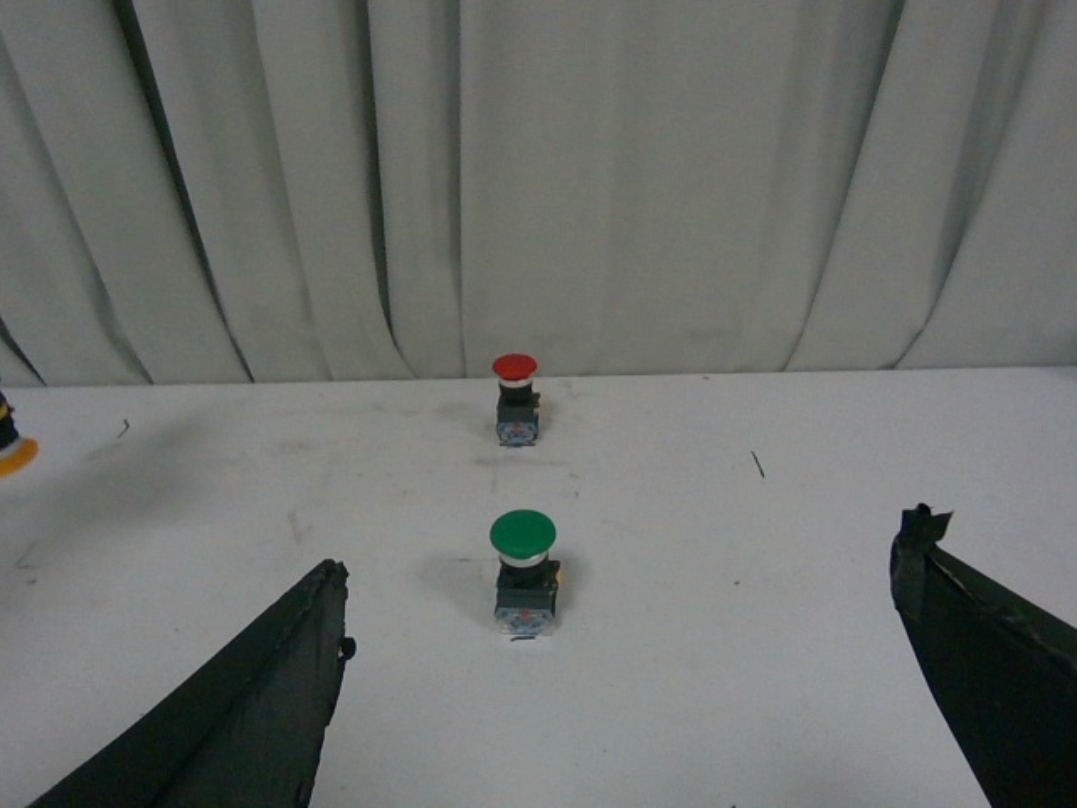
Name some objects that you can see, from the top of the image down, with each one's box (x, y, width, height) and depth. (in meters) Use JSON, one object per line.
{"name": "gray curtain", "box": [0, 0, 1077, 385], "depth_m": 0.562}
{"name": "red push button", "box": [491, 354, 46, 28], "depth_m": 0.561}
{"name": "green push button", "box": [490, 510, 65, 51], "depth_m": 0.378}

